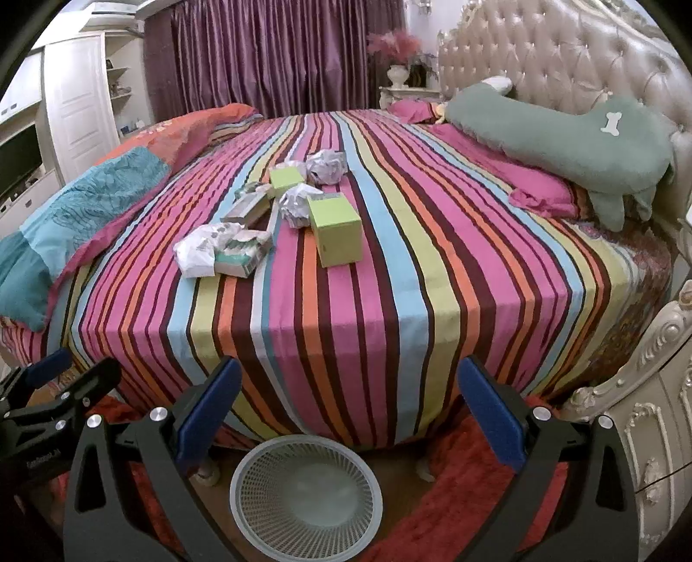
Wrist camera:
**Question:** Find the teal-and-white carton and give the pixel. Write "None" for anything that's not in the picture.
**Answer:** (240, 255)

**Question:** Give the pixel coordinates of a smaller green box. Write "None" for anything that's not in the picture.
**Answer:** (286, 180)

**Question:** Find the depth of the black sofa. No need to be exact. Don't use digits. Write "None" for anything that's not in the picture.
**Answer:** None

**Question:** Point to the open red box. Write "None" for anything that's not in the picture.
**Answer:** None

